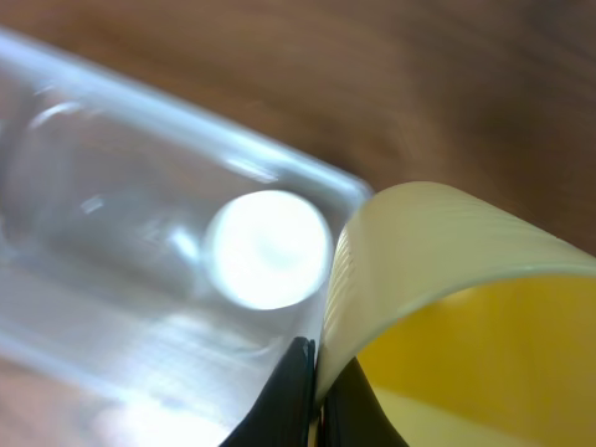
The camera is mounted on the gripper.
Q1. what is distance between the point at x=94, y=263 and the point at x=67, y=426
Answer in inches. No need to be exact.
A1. 6

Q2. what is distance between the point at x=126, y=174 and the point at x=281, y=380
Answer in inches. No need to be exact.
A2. 13

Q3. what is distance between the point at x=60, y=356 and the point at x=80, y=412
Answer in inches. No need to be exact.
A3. 2

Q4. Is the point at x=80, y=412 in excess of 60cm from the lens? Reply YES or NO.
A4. NO

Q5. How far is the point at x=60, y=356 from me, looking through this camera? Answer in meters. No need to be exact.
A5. 0.36

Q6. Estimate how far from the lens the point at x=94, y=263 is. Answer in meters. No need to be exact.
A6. 0.36

